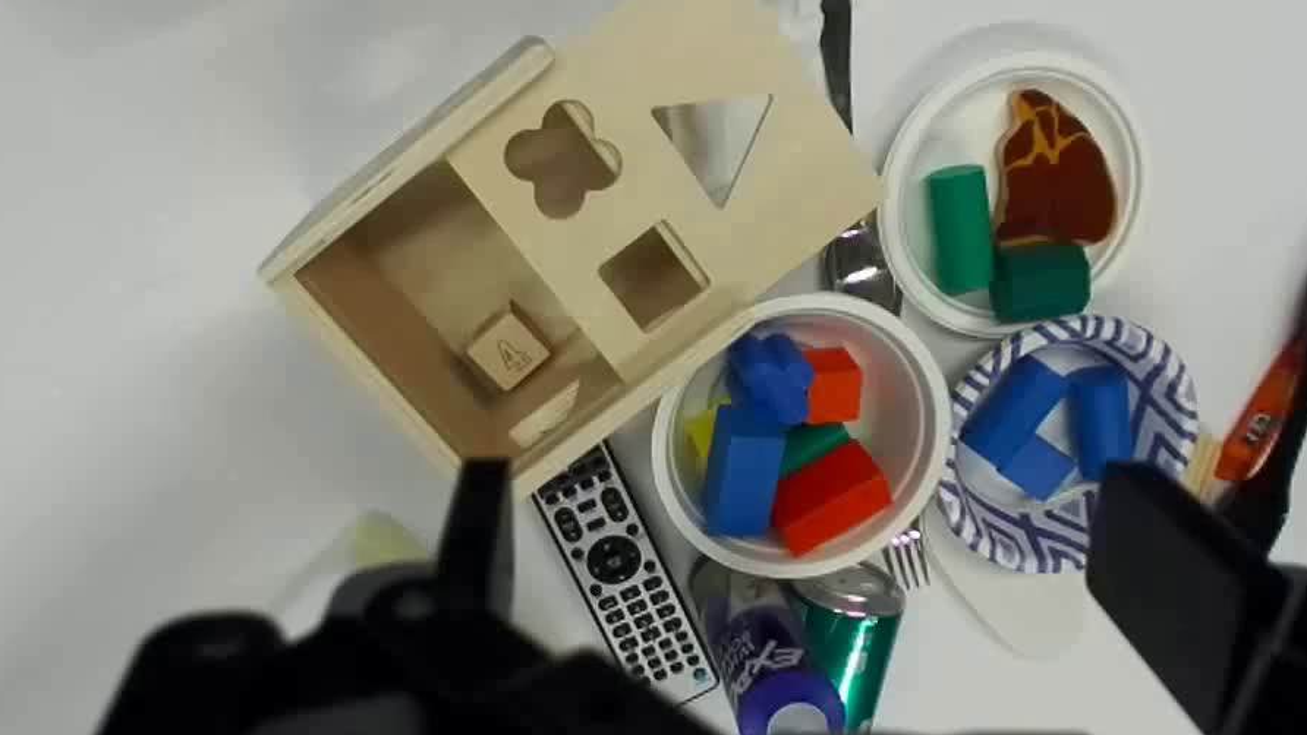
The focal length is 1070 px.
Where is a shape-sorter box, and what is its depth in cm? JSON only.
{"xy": [474, 302], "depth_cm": 55.9}
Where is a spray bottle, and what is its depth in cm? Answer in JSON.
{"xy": [759, 655], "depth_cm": 52.5}
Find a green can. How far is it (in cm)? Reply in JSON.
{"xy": [854, 640], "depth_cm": 58.8}
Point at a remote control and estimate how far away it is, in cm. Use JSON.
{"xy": [624, 570], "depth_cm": 61.9}
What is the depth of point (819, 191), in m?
0.432
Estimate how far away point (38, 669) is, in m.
0.612
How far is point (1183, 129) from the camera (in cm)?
58.0
